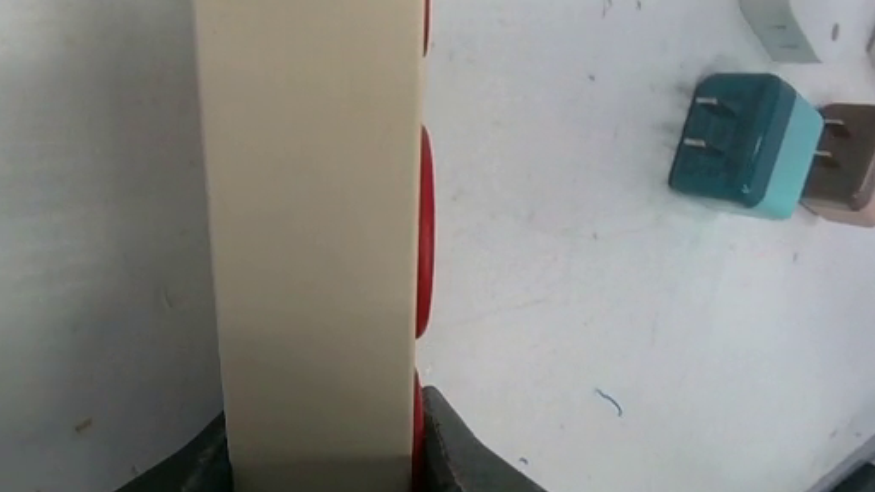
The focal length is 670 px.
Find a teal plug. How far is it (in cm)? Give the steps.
Position in the image: (749, 142)
Opposite edges: (727, 208), (771, 75)
Size in pixels = sqrt((771 - 727)^2 + (208 - 75)^2) = 140 px
Real size: about 4.3 cm
Depth = focal length * real size / size in pixels = 670 * 4.3 / 140 = 20.6 cm
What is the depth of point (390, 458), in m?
0.101
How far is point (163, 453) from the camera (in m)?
0.141
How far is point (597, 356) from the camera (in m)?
0.228
